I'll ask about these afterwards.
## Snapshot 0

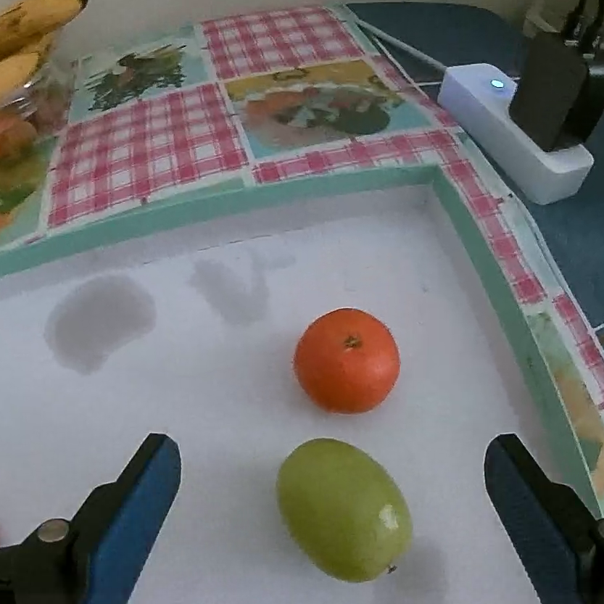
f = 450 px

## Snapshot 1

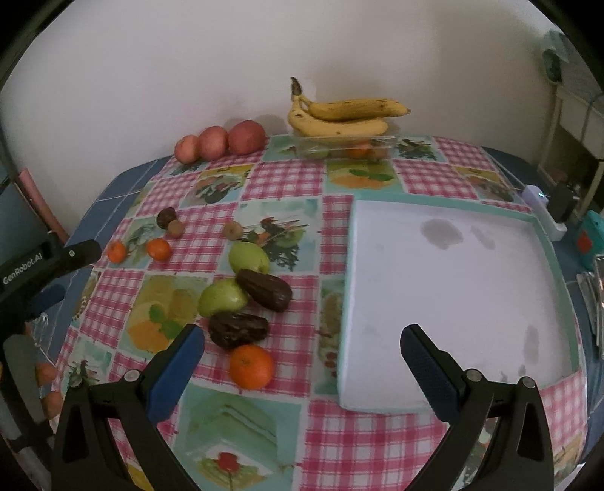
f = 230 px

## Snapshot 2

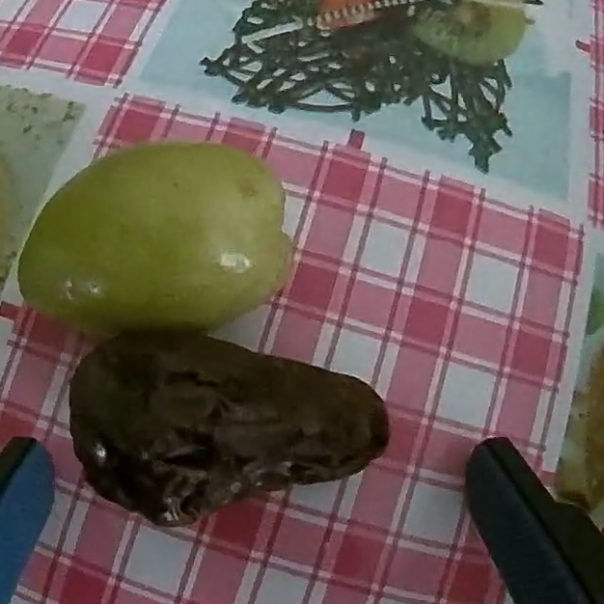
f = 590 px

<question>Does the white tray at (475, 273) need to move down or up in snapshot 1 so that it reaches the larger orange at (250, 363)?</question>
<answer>down</answer>
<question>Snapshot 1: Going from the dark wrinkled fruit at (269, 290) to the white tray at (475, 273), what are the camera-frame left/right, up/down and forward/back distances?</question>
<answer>right by 22.3 cm, up by 1.1 cm and forward by 0.8 cm</answer>
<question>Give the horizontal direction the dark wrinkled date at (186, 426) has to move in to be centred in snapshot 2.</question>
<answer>right</answer>
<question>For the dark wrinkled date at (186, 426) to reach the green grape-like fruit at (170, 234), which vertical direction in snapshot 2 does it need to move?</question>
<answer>up</answer>
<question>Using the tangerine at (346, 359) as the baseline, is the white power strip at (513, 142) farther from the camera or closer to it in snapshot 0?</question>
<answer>farther</answer>
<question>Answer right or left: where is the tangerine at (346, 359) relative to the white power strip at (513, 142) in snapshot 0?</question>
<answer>left</answer>
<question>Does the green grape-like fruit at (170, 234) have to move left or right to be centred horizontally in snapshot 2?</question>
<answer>right</answer>
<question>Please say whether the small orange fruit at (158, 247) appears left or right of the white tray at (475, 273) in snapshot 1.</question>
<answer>left</answer>
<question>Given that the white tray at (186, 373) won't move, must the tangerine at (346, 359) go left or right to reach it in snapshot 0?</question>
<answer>left</answer>
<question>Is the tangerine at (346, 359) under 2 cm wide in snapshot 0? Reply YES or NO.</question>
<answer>NO</answer>
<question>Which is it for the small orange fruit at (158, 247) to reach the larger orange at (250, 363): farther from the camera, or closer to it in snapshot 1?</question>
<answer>closer</answer>
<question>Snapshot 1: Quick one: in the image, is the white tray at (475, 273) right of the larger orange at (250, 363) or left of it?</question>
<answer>right</answer>
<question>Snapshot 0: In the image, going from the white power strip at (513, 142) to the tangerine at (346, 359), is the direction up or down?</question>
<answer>down</answer>
